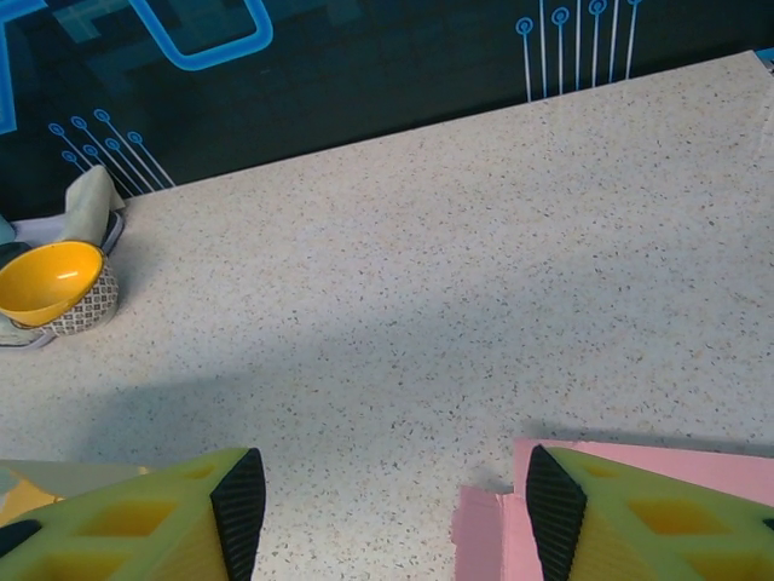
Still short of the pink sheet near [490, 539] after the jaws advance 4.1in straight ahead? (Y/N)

Y

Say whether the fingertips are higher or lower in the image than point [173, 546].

In the image, the fingertips appear higher than point [173, 546].

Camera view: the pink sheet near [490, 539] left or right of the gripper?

Pretty sure it's right.

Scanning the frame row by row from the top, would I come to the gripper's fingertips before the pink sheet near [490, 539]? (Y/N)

Y.

